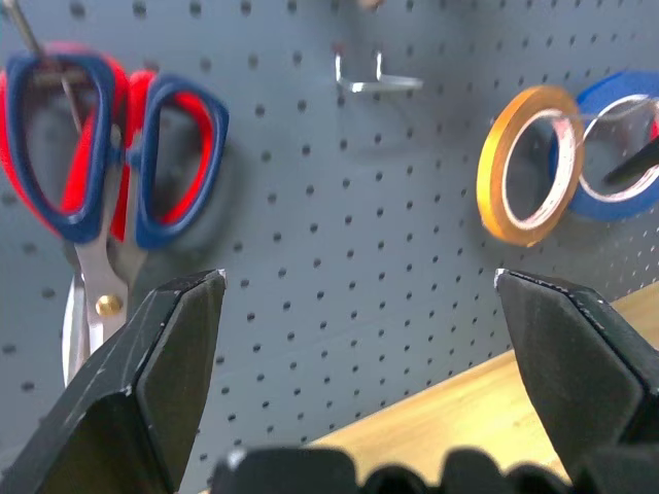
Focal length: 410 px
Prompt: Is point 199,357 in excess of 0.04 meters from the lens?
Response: Yes

